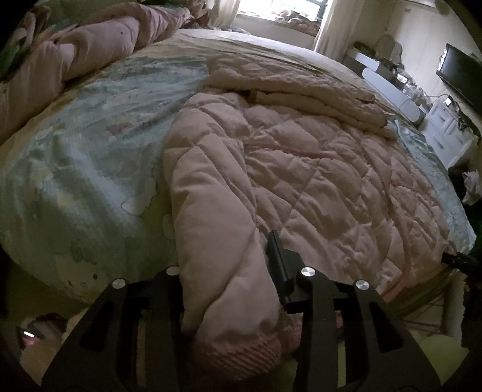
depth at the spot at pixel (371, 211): 17.4 cm.
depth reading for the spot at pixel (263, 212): 14.0 cm.
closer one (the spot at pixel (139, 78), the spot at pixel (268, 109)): The spot at pixel (268, 109).
